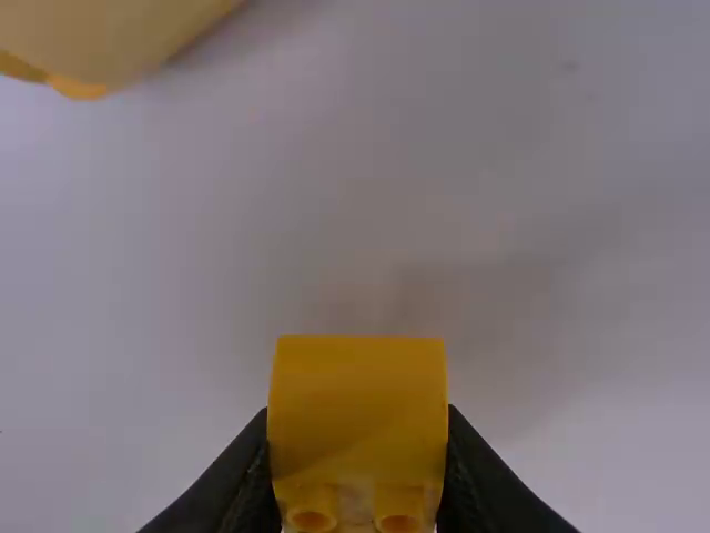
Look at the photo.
- range to point (366, 418): 7.5 cm
- the small yellow plastic block near (358, 388) observed depth: 7.7 cm
- point (607, 90) range from camera: 7.7 cm
- point (84, 460) distance to camera: 15.4 cm
- line length the small yellow plastic block near (358, 388) to point (607, 90): 6.9 cm
- front-most of point (354, 143), point (235, 328): point (354, 143)
- point (649, 22) depth from viewpoint: 7.1 cm
- point (487, 190) depth from viewpoint: 8.9 cm
